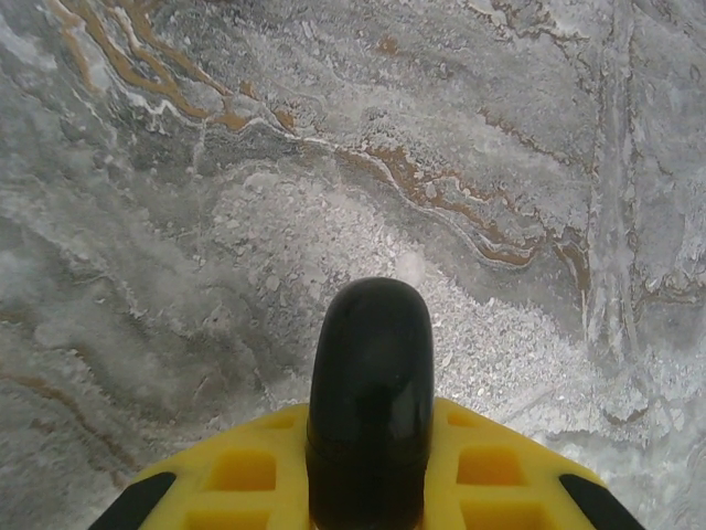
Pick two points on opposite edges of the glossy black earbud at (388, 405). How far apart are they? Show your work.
True span ≈ 1.9 cm
Edges: (310, 401), (432, 408)
Span in the image = √((432 − 310)² + (408 − 401)²) = 122 px
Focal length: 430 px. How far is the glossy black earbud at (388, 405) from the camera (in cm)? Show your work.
Distance = focal length × true span / span in the image = 430 × 1.9 / 122 = 6.7 cm
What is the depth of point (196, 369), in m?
0.11
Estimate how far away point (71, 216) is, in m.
0.10
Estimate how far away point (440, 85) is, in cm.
15.5
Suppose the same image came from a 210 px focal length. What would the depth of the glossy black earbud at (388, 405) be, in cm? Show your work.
Distance = focal length × true span / span in the image = 210 × 1.9 / 122 = 3.3 cm
